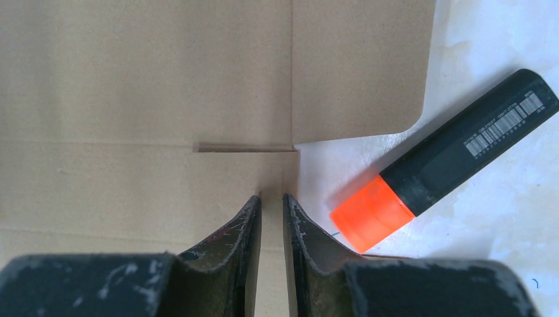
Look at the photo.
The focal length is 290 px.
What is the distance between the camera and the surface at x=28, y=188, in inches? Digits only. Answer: 6.8
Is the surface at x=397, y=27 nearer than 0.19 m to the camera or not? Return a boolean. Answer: True
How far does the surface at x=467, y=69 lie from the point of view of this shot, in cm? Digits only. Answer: 12.5
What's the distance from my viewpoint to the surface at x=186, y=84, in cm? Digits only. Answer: 14.2
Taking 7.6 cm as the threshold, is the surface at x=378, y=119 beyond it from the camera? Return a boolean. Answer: True
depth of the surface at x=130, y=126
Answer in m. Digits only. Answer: 0.153
